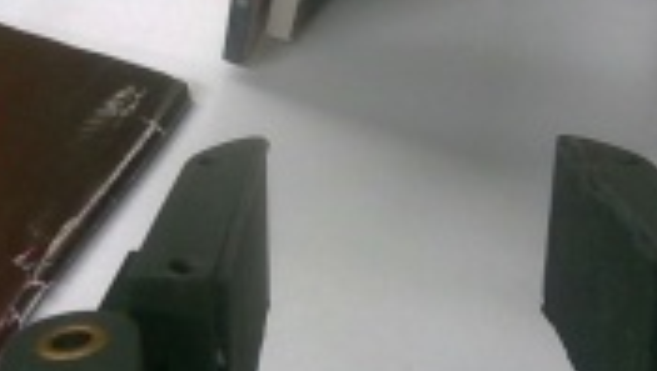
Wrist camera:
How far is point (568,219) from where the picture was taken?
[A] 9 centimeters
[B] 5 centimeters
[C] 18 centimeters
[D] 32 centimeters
A
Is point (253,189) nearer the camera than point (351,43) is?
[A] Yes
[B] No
A
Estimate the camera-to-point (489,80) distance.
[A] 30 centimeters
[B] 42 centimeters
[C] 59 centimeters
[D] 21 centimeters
D
